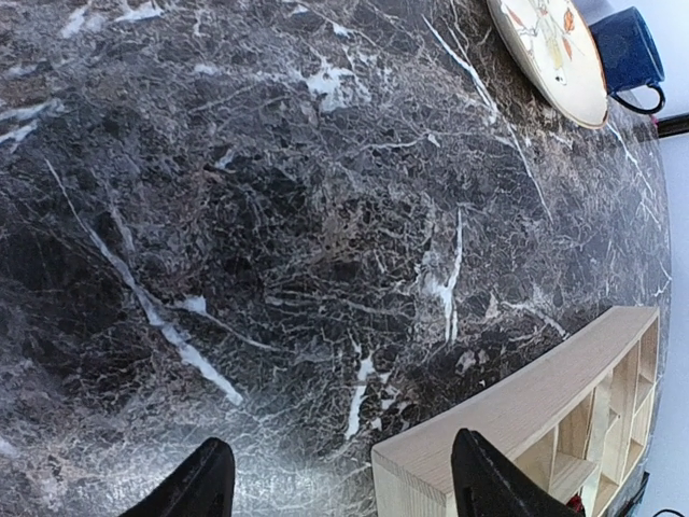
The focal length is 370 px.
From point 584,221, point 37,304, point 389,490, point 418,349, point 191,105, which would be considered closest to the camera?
point 37,304

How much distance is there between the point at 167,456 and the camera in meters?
0.118

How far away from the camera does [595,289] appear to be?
0.280 meters

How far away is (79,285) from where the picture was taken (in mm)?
107

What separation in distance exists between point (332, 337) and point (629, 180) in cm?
44.2

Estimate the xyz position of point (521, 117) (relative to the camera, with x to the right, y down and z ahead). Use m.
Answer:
(0.135, -0.103, 0.231)

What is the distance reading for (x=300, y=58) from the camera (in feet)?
0.494

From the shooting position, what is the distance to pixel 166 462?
11.7 cm

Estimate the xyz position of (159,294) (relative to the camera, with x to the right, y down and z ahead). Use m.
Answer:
(-0.063, 0.012, 0.121)

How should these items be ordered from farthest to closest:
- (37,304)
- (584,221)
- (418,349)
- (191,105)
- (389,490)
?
(584,221), (418,349), (389,490), (191,105), (37,304)

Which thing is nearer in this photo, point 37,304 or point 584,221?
point 37,304

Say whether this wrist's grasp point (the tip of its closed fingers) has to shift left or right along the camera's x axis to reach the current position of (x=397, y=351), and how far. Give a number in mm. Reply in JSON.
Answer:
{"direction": "right", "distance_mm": 27}

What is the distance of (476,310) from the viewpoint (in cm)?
19.5

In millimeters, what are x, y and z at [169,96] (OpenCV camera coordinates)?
(-64, -63, 124)

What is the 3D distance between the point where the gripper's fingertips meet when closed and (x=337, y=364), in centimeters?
6.2

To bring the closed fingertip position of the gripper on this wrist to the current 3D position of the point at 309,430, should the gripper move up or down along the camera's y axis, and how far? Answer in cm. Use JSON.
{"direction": "down", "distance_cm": 1.9}

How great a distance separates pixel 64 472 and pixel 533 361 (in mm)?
272

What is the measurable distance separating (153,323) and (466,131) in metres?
0.190

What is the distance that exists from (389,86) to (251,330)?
0.135 metres

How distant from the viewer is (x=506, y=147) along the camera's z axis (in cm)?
21.8

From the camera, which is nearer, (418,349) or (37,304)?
(37,304)

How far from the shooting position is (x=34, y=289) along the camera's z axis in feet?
0.325

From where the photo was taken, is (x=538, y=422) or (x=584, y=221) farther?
(x=584, y=221)

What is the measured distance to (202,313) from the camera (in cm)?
12.9

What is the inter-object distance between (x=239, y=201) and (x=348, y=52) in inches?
3.73

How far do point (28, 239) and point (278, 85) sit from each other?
117mm

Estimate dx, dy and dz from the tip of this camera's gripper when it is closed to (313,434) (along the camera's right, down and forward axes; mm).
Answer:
(-12, 21, 55)
